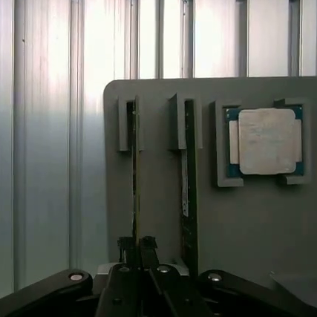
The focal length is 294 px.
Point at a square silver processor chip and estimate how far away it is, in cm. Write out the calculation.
Location: (266, 140)
Opposite edges: (267, 108), (267, 174)
Apparent size = 174 - 108 = 66 px
True size: about 4.3 cm
Depth = focal length * true size / apparent size = 294 * 4.3 / 66 = 19.2 cm
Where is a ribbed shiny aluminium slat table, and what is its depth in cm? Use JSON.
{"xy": [27, 159], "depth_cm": 20.7}
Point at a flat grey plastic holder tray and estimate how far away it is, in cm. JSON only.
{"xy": [251, 225], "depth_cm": 20.4}
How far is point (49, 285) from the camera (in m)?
0.094
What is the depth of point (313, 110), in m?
0.205
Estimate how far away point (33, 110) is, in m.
0.207
